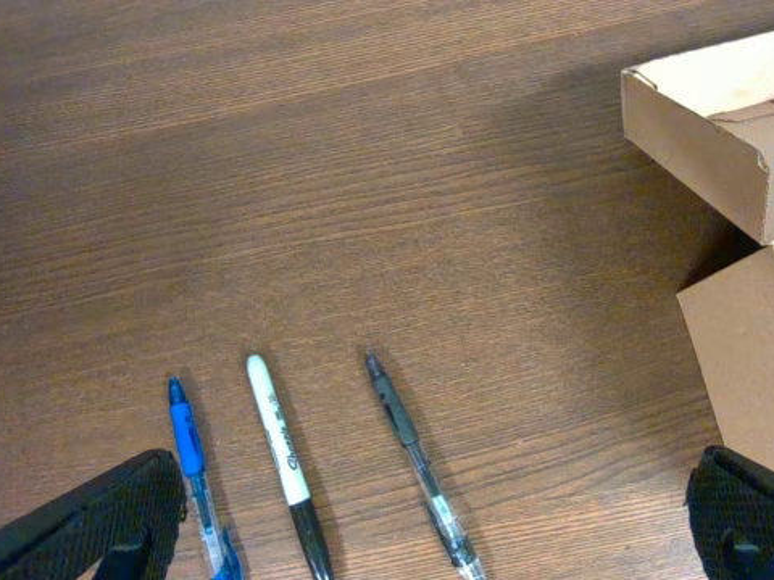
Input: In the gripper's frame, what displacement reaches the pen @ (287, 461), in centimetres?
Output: left 8.6 cm, down 13.9 cm, forward 14.6 cm
